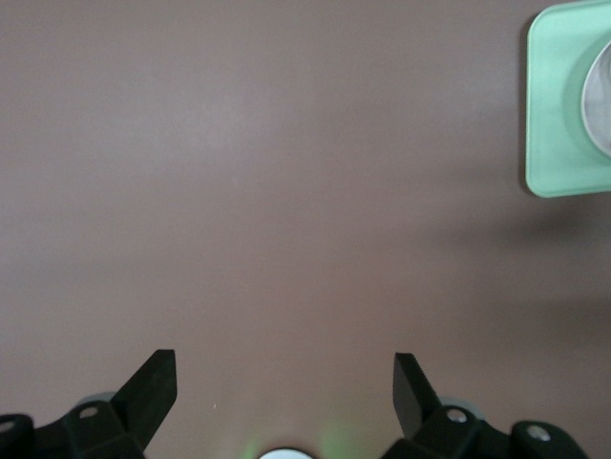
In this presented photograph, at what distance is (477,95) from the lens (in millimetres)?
545

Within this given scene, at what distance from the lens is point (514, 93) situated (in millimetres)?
541

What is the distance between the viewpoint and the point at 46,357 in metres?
0.704

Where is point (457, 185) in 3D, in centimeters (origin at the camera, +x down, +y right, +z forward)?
(-7.6, 23.4, 57.7)

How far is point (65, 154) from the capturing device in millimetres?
610

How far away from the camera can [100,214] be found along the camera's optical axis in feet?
2.065

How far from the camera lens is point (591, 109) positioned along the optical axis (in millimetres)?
520

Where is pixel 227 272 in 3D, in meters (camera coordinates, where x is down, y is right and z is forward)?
(0.066, -0.139, 0.637)

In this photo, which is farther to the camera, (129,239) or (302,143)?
(129,239)

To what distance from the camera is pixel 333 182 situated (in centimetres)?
58.9

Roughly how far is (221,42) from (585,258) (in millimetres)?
662

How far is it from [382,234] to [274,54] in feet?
1.060

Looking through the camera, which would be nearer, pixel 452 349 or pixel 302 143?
pixel 302 143

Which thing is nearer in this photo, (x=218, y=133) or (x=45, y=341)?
(x=218, y=133)

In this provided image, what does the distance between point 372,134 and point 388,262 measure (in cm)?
20.8

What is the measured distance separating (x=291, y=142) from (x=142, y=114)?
0.794 feet

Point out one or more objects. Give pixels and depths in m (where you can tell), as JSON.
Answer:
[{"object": "plate", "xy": [601, 106]}, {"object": "tray", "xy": [563, 125], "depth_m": 0.540}]

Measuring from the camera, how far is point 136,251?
641 mm
